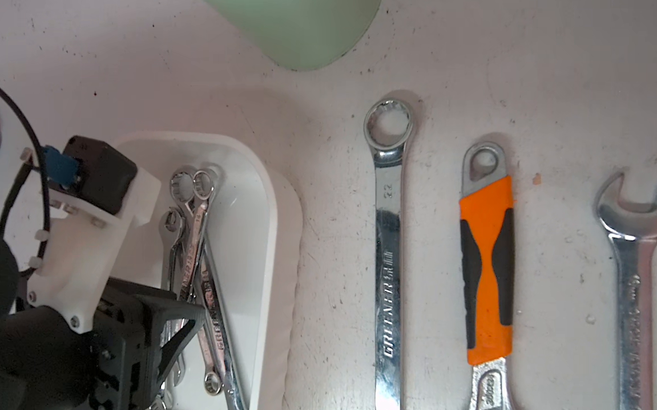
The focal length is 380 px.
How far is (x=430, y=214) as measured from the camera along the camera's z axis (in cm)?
25.5

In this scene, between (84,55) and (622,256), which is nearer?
(622,256)

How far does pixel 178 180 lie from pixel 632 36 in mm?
315

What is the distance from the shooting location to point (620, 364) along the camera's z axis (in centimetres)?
21.3

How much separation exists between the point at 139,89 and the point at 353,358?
0.966ft

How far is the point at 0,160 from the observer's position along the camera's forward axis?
433 mm

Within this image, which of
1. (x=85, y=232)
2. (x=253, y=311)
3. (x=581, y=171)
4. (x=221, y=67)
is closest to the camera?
(x=85, y=232)

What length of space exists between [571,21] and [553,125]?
55 millimetres

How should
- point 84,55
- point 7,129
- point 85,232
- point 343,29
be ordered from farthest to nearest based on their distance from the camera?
point 7,129 → point 84,55 → point 343,29 → point 85,232

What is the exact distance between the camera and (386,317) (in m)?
0.25

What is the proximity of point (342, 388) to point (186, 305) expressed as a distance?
4.88 inches

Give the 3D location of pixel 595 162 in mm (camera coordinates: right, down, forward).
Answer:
(147, -21, 226)

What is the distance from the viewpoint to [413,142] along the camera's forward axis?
26.2 centimetres

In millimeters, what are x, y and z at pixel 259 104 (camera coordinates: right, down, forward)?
(-56, -73, 307)

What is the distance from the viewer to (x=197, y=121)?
0.33 m

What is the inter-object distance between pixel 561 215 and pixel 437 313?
8.9 cm

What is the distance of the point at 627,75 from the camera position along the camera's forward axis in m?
0.23

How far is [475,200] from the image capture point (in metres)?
0.23

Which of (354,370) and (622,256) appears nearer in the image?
(622,256)

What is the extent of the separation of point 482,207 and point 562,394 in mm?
109

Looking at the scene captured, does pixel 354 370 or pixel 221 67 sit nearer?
pixel 354 370

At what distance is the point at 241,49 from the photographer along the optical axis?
31.8 centimetres

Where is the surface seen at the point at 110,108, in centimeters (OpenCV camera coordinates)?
(-21.4, -8.7, 37.0)
